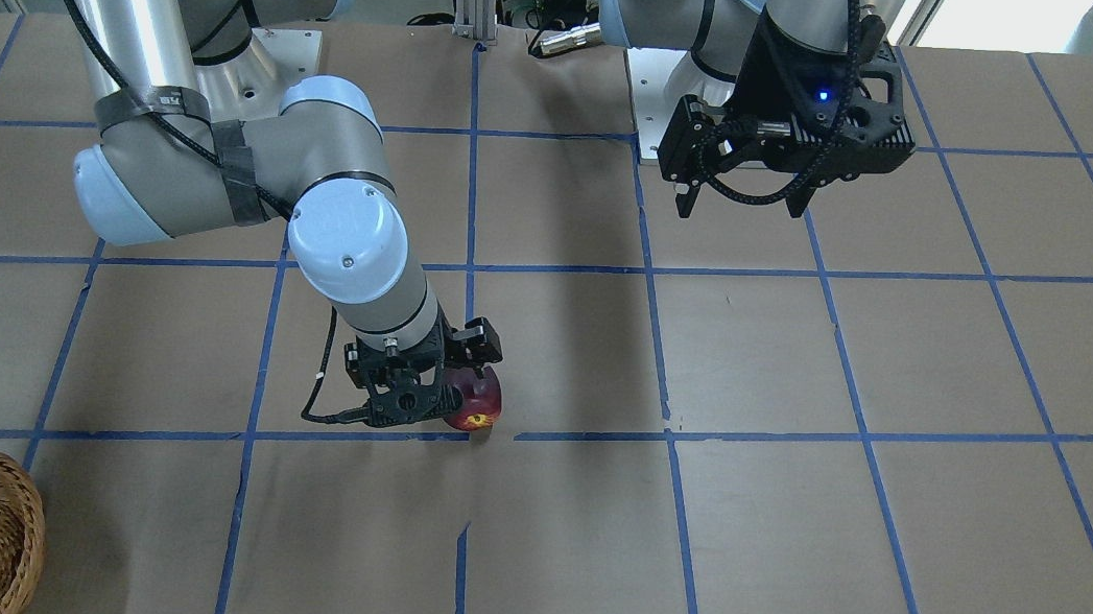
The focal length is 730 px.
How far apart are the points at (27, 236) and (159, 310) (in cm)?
22.4
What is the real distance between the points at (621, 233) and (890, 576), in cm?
53.0
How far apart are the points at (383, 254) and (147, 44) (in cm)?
24.1
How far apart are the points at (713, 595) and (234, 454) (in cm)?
55.3
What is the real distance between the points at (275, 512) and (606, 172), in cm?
63.9
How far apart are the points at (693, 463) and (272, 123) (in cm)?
58.0
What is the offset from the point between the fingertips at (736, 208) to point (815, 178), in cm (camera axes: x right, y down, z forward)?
4.7, -1.6, -4.3
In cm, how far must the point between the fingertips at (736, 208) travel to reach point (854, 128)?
18.1
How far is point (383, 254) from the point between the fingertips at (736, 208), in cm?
28.7
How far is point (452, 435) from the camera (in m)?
0.851
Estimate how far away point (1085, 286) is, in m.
0.999
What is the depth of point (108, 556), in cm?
77.0
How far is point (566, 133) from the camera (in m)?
1.099
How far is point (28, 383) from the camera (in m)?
0.860
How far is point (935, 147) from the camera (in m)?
1.118
